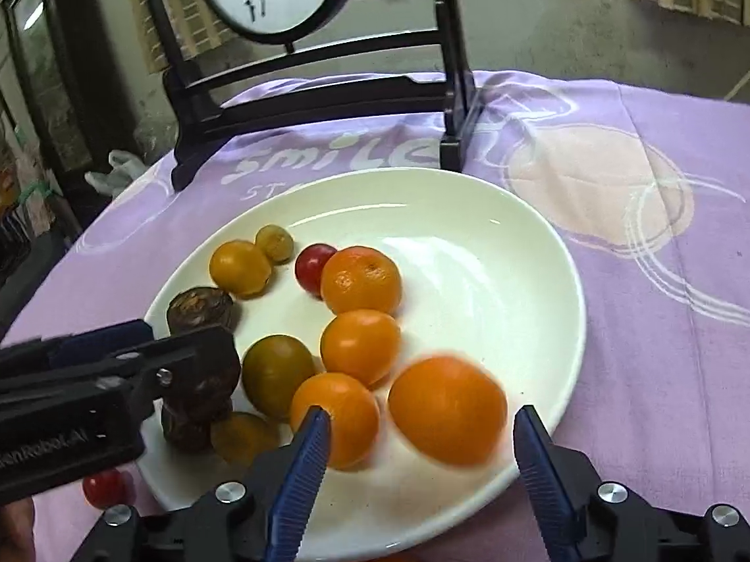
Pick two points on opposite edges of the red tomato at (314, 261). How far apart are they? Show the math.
True size ≈ 2.8 cm
Edge pixels: (304, 289), (321, 244)
Size in pixels = √((321 - 304)² + (289 - 244)²) = 48 px
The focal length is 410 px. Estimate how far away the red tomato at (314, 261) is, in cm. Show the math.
Depth = focal length × true size / size in pixels = 410 × 2.8 / 48 = 23.9 cm
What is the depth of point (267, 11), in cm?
31.1
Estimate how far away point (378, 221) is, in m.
0.272
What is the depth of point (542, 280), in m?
0.203
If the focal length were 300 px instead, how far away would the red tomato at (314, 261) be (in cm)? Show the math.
Depth = focal length × true size / size in pixels = 300 × 2.8 / 48 = 17.5 cm
